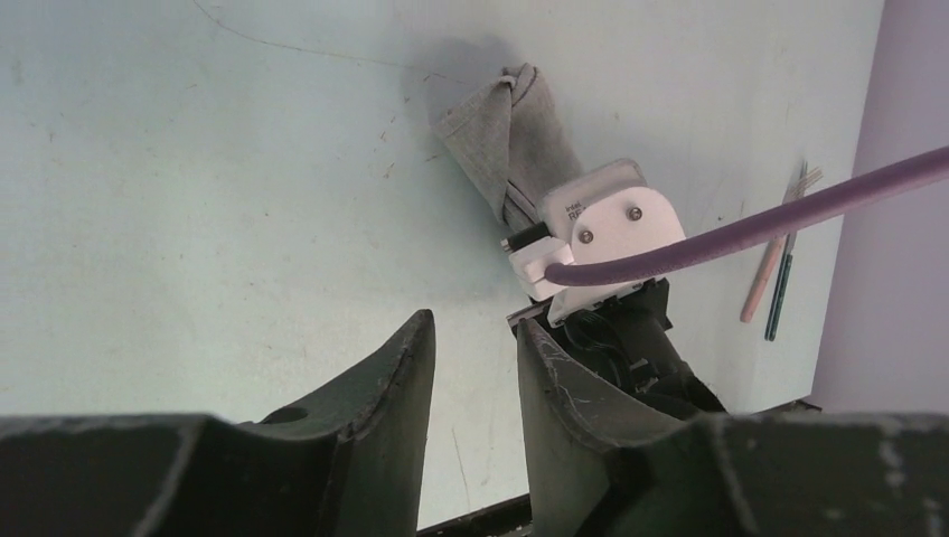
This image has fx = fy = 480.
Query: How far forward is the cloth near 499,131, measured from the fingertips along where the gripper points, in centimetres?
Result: That'd be 16.8 centimetres.
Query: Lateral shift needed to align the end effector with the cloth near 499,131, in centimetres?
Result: Estimate: 1.6 centimetres right.
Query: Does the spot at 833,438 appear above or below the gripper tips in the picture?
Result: In the picture, the spot at 833,438 is below the gripper tips.
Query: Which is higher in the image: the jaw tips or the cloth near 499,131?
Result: The cloth near 499,131 is higher in the image.
